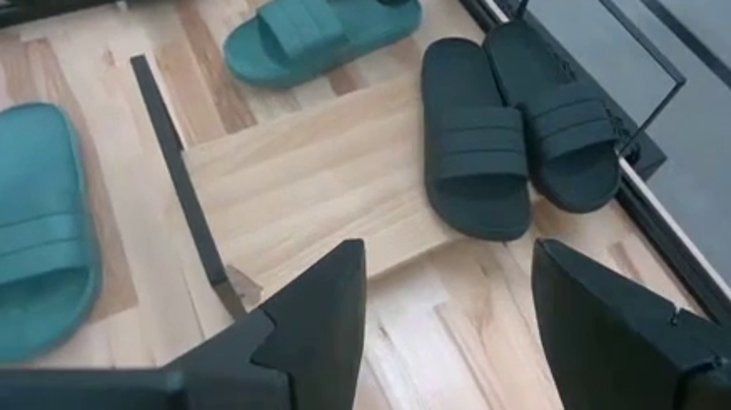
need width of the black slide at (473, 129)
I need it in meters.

It's about 0.092 metres across.

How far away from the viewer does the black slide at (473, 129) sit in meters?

I'd estimate 0.513 metres.

